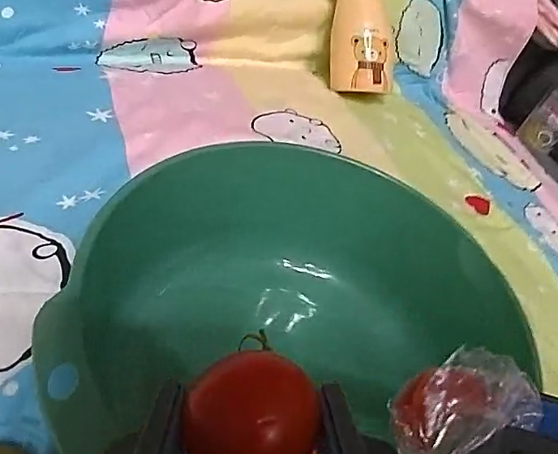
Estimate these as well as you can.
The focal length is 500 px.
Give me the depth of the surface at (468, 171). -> Around 0.504 metres
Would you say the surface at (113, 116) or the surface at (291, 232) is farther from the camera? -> The surface at (113, 116)
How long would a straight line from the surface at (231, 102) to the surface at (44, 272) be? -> Around 0.242 metres
